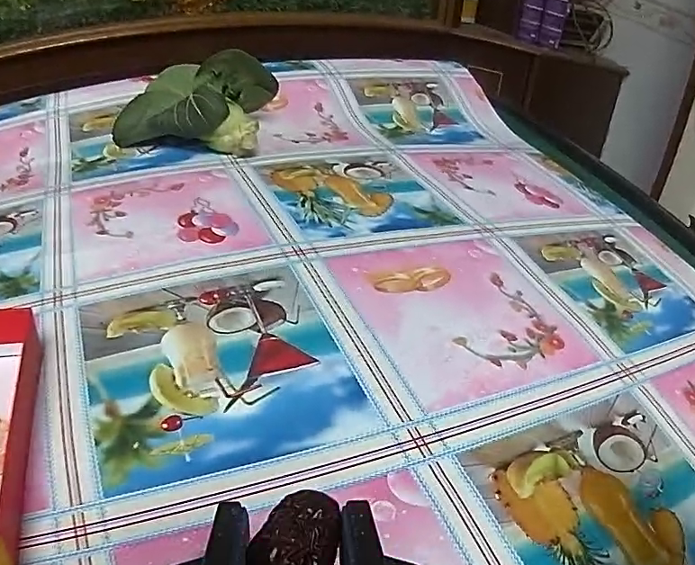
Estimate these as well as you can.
Q: The spot at (x=49, y=154) closer than the spot at (x=281, y=465)?
A: No
Q: What distance separates the spot at (x=453, y=323) from the camera?
A: I'd say 291mm.
Q: When you look at this picture and think about how far things are from the camera, which would you say is nearer, the spot at (x=667, y=399) or the spot at (x=482, y=515)?
A: The spot at (x=482, y=515) is nearer.
